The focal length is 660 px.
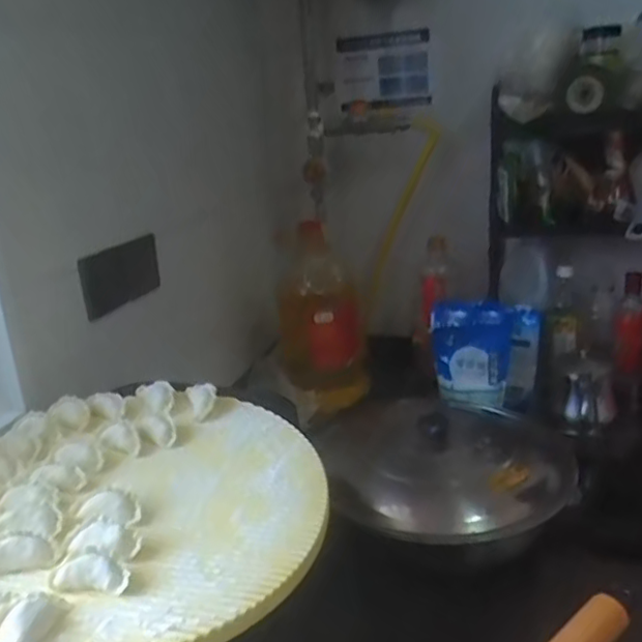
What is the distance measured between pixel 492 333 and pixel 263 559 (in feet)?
2.238

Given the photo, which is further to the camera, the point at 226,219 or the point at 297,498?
the point at 226,219

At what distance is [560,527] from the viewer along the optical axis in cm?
88.9

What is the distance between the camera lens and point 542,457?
2.870ft

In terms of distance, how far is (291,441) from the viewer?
28.08 inches

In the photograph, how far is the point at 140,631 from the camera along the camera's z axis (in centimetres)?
48.3

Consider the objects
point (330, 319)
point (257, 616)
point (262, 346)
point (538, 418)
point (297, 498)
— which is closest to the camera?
point (257, 616)

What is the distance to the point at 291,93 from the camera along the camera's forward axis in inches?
53.40

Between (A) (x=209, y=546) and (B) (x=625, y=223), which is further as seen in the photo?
(B) (x=625, y=223)

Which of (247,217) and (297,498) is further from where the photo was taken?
(247,217)

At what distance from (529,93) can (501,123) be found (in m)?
0.070

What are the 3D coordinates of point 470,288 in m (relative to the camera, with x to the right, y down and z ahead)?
(0.290, -0.063, 1.285)

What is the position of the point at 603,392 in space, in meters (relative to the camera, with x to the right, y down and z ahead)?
(0.436, 0.111, 1.025)

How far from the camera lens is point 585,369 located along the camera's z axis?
1027 millimetres

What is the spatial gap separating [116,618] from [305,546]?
0.158 meters

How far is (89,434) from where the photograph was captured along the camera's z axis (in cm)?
74.1

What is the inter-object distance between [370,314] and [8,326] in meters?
0.787

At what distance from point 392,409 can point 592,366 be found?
1.039ft

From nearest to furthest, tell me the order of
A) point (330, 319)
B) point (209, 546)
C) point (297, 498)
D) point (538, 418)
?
point (209, 546), point (297, 498), point (538, 418), point (330, 319)

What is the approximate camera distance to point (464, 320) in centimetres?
113.7

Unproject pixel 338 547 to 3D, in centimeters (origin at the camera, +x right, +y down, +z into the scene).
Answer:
(2.0, 26.0, 76.1)

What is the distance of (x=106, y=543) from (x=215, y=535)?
0.300 feet

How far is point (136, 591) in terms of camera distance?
522mm
